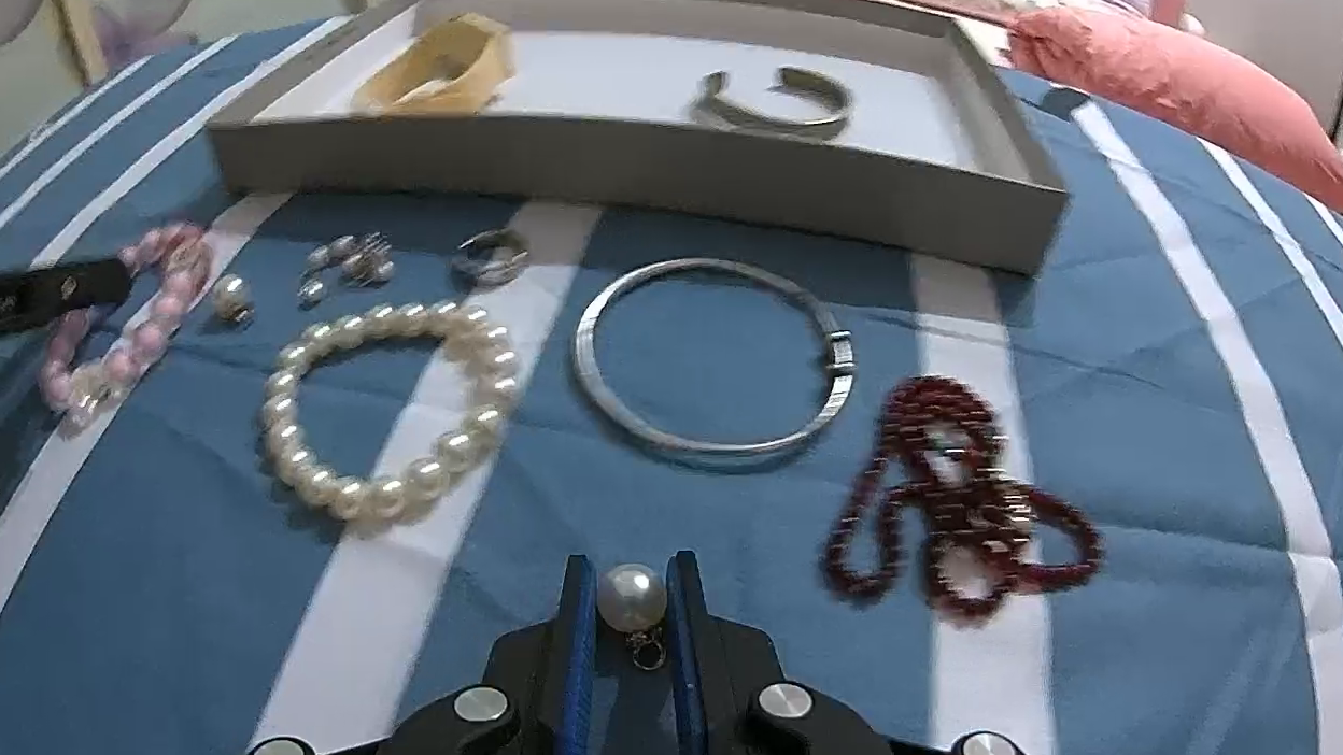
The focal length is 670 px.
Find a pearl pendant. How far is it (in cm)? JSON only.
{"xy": [630, 596], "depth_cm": 11.9}
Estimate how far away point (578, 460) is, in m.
0.152
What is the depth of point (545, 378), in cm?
16.8
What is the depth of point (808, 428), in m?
0.153
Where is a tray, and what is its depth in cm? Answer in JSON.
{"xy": [934, 165], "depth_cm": 17.3}
